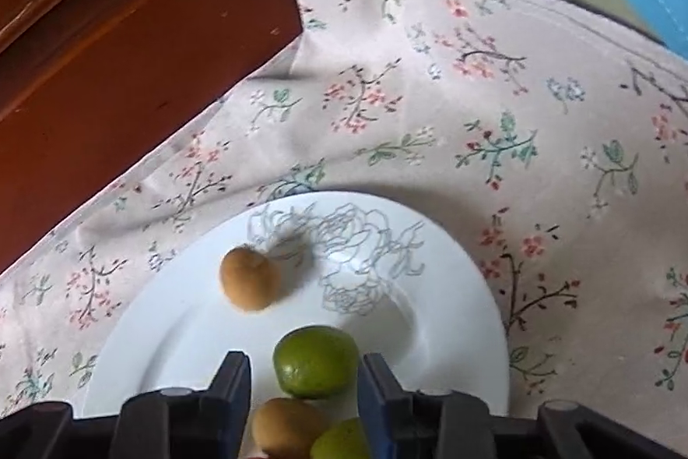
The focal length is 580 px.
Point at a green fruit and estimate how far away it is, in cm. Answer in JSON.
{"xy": [316, 358], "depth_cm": 21.3}
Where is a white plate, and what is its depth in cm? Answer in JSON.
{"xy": [368, 266], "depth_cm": 25.3}
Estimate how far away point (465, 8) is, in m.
0.223
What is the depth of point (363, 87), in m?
0.336
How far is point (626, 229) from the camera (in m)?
0.199
